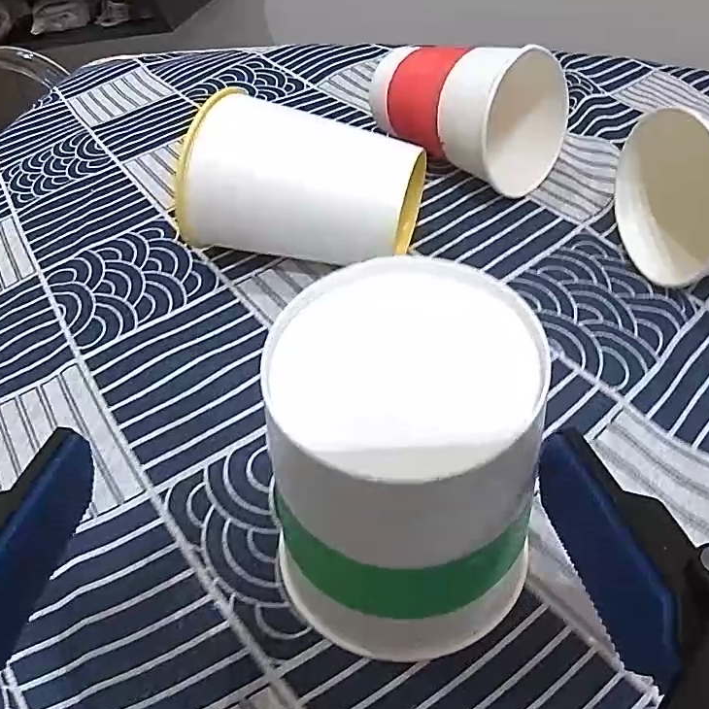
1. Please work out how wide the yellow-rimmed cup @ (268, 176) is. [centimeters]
5.9 cm or so.
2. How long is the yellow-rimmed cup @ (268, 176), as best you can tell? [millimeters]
Roughly 107 mm.
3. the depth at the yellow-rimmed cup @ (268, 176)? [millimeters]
It's about 232 mm away.
